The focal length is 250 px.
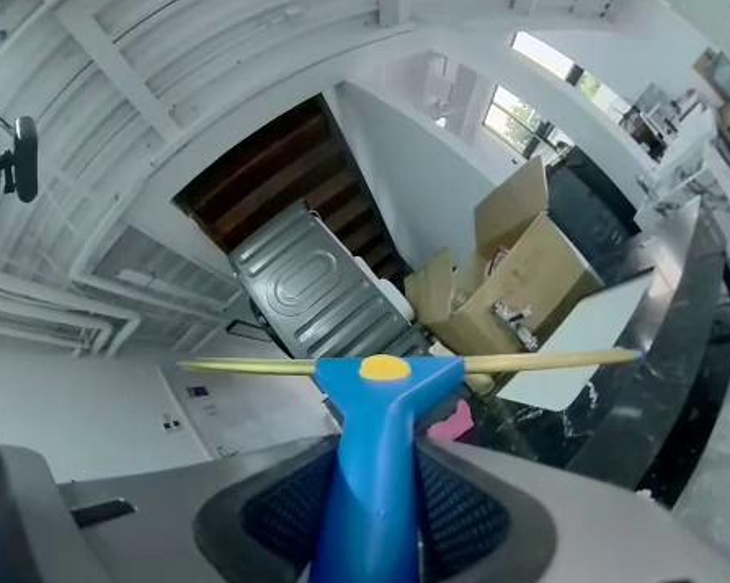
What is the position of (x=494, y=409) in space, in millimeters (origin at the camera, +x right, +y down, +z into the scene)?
(299, 267, 487)

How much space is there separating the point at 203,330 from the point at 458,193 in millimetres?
2771

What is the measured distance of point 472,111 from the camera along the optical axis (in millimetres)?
4542

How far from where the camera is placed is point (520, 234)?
928 mm

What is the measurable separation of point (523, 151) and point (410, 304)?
18.724ft

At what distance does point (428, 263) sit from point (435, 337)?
1.051ft

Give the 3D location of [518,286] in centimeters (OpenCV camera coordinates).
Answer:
(50.6, -2.6, 73.5)

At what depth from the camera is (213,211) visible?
63.49 inches

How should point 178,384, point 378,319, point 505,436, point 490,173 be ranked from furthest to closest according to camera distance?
1. point 178,384
2. point 490,173
3. point 378,319
4. point 505,436

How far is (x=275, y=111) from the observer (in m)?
1.340

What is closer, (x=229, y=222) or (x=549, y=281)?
(x=549, y=281)

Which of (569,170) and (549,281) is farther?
(569,170)

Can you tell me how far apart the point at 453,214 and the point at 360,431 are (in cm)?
167.7

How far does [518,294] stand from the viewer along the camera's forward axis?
732 mm

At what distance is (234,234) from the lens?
67.96 inches

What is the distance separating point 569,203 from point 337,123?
1.633m

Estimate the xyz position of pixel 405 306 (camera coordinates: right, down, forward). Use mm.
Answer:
(175, 62, 1043)

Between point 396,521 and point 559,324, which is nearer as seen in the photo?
point 396,521

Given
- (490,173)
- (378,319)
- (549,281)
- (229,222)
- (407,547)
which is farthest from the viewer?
(229,222)

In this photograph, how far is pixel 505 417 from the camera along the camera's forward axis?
419mm

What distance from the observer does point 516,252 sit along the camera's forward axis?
0.748 m

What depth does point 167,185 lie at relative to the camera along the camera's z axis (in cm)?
118.7

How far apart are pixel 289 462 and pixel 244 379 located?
369.0 centimetres
